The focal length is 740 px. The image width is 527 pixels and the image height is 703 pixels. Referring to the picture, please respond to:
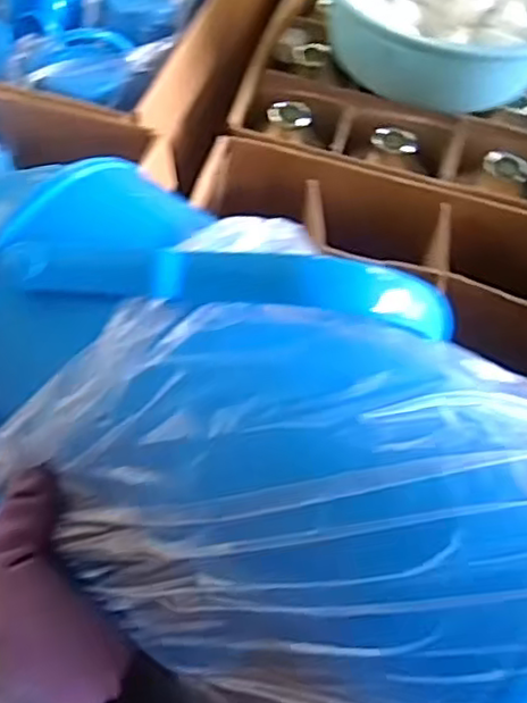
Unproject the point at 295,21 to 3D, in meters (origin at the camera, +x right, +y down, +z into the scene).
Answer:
(0.052, -0.549, 1.188)

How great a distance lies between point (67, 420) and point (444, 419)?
0.153 meters

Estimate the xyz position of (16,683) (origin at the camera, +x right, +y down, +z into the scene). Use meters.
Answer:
(-0.105, 0.139, 0.316)

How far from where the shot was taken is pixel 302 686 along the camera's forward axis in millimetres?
317

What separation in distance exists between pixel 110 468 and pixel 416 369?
0.432 feet

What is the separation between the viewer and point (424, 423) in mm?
290

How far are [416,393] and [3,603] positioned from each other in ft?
0.653

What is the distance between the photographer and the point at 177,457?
0.292m

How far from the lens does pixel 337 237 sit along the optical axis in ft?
3.308

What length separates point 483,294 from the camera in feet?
2.854

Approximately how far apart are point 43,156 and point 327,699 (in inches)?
29.08

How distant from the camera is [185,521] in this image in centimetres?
30.4

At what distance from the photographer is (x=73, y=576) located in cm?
34.9

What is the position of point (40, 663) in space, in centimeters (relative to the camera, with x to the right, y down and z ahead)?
(-9.8, 13.4, 32.5)

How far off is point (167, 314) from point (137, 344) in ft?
0.057

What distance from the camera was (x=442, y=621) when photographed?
27.7 cm

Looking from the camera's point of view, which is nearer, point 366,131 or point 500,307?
point 500,307

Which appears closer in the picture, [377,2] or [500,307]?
[500,307]

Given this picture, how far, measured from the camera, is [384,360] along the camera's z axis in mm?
296

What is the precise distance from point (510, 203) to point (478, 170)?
112 millimetres
